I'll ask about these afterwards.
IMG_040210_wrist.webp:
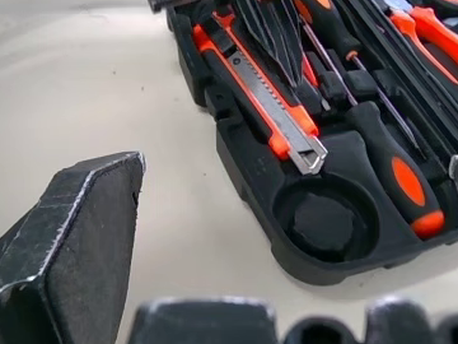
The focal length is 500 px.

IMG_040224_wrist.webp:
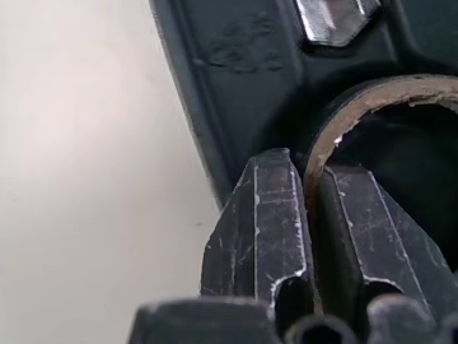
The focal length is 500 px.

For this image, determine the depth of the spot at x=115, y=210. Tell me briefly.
About 139 mm.
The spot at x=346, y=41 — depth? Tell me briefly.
Around 109 mm.
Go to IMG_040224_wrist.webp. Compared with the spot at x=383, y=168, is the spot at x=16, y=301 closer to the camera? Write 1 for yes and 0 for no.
0
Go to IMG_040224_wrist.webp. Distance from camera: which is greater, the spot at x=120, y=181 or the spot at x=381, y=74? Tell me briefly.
The spot at x=120, y=181, I'd say.
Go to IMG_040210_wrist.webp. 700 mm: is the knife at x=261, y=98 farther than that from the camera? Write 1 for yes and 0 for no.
0
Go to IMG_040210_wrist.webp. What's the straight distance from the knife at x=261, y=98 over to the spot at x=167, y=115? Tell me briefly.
About 60 mm.
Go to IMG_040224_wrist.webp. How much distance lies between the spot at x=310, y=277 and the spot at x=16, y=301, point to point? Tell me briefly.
Just about 108 mm.
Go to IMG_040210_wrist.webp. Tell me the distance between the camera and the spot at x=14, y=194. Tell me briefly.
Looks like 272 mm.
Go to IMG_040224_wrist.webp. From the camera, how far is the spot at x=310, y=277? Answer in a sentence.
I'd say 64 mm.
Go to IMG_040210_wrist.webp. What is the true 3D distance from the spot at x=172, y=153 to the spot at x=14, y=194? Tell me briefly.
Looks like 87 mm.
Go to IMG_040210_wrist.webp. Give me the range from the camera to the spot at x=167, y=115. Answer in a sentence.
The depth is 318 mm.
